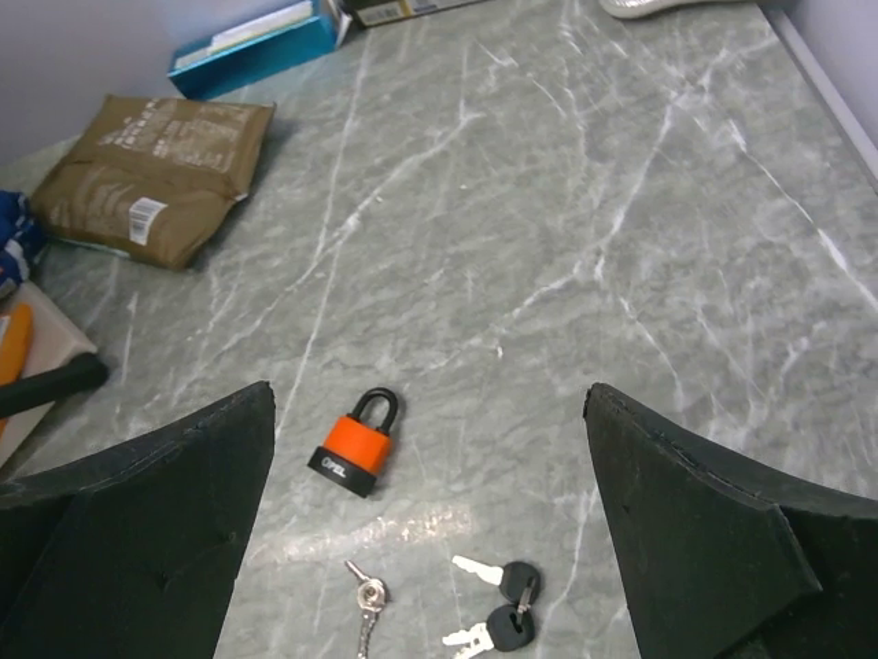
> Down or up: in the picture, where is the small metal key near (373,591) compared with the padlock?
Down.
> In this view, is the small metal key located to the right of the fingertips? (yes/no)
No.
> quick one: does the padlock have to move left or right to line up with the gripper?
Right.
